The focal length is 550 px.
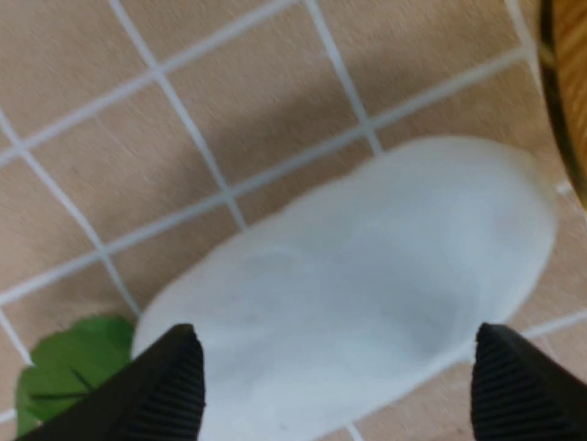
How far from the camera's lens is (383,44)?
154 millimetres

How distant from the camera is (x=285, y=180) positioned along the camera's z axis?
0.17m

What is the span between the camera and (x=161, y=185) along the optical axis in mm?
177

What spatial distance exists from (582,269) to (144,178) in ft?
0.45

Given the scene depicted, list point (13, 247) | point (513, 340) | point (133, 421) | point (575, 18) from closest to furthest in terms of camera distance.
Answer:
1. point (133, 421)
2. point (513, 340)
3. point (575, 18)
4. point (13, 247)

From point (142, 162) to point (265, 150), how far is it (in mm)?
39

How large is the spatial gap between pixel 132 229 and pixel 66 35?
0.06 meters

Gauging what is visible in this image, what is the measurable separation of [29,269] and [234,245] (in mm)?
73

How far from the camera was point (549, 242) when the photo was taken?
16.0cm

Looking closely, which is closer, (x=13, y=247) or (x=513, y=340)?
(x=513, y=340)

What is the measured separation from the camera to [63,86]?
0.566 feet

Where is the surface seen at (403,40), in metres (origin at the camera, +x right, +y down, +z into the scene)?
(0.030, -0.050, 0.153)

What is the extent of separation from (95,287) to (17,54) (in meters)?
0.08

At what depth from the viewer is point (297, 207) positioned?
0.17 meters

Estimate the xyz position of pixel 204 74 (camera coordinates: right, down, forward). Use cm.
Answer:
(-2.6, -4.3, 16.5)

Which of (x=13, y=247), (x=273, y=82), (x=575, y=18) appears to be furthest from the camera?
(x=13, y=247)

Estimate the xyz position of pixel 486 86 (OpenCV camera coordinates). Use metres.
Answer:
(0.054, -0.038, 0.153)

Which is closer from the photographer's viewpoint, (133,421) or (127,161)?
(133,421)

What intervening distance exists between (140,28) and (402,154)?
0.08m

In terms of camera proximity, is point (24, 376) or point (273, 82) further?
point (24, 376)

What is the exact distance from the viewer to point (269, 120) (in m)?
0.17

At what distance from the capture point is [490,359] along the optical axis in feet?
0.34

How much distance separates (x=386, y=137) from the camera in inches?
6.36
